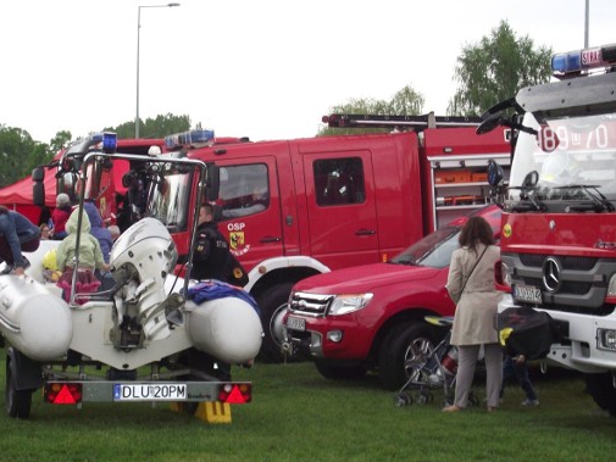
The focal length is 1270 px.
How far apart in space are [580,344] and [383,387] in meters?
4.18

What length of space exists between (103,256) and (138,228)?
3.76m

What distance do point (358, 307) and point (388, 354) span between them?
594 mm

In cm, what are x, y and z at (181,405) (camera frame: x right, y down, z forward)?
(-119, 163, 1187)

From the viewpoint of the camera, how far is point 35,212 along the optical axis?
31.2 m

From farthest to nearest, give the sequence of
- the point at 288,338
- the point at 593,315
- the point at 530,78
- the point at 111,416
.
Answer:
the point at 530,78 → the point at 288,338 → the point at 111,416 → the point at 593,315

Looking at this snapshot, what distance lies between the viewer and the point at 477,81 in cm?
6089

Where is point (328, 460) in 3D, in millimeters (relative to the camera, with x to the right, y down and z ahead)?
(148, 1636, 9064)

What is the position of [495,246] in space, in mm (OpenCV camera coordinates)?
(1730, 146, 11720)

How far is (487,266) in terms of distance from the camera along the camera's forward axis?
457 inches

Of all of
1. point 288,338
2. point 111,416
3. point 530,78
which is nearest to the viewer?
point 111,416

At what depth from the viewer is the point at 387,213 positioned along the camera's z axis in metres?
16.6

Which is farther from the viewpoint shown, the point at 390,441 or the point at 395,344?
the point at 395,344

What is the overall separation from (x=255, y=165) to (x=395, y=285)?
377 centimetres

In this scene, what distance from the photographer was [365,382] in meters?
14.4

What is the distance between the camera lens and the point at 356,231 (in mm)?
16486

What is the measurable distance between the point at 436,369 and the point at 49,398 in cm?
397

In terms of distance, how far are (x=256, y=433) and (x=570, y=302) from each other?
8.97 feet

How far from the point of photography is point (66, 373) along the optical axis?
36.0ft

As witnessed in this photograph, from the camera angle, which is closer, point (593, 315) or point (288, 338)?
point (593, 315)

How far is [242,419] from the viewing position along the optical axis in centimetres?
1125

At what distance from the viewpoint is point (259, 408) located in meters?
12.0

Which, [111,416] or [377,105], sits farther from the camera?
[377,105]
